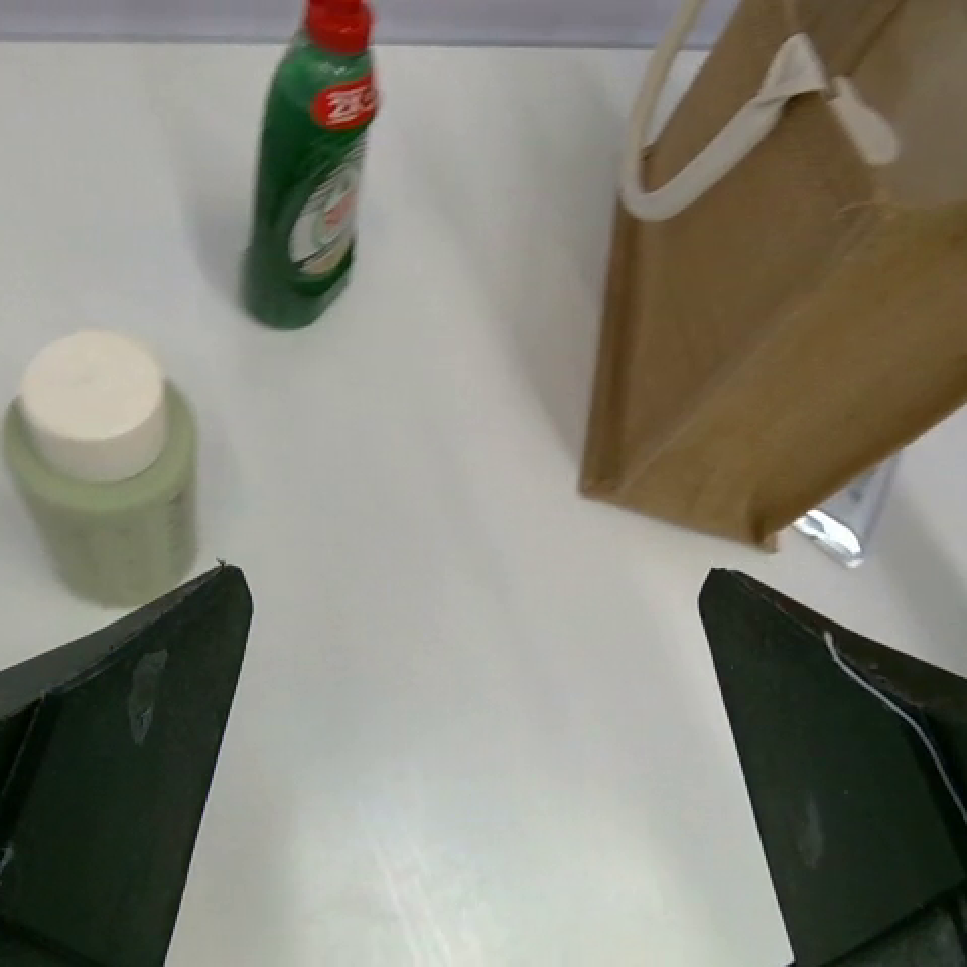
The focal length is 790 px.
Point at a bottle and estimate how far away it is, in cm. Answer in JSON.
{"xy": [319, 111], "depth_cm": 36.1}
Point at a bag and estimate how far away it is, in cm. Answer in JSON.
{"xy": [861, 240], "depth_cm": 30.9}
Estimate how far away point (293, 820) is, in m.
0.372
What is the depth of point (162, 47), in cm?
56.0
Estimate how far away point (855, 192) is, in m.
0.307
